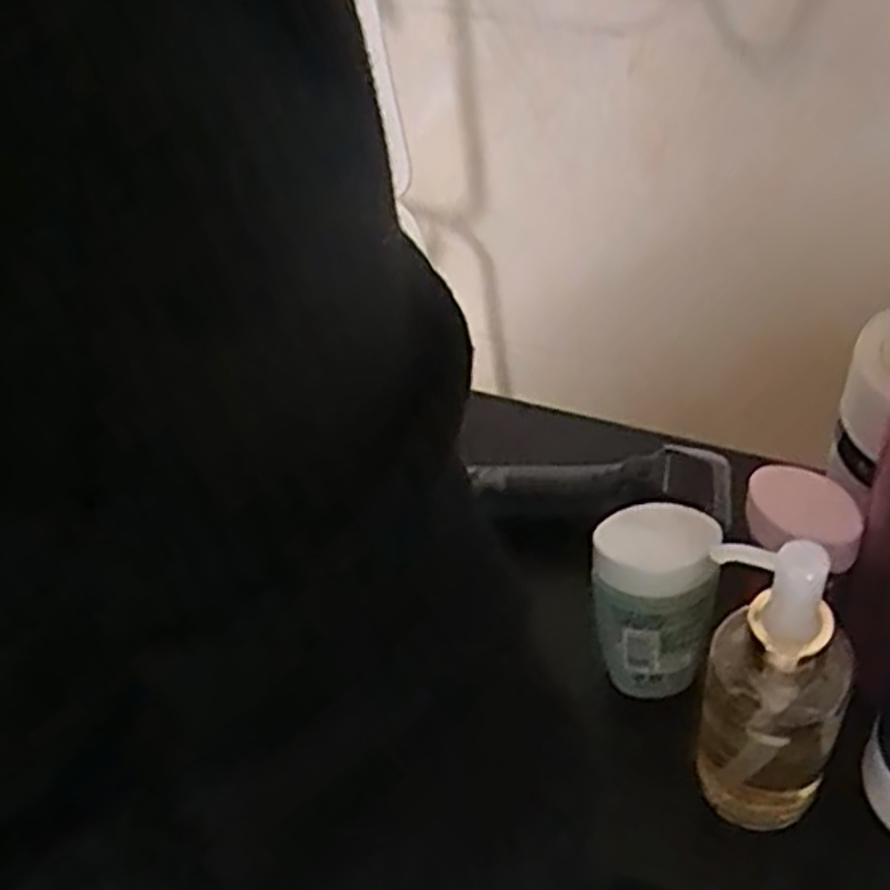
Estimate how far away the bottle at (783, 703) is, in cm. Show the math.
Opposite edges: (787, 542), (765, 832)
True size ~ 10.4 cm
Size in pixels = sqrt((787 - 765)**2 + (832 - 542)**2) = 291 px
Focal length ~ 960 px
Depth = focal length * true size / size in pixels = 960 * 10.4 / 291 = 34.3 cm
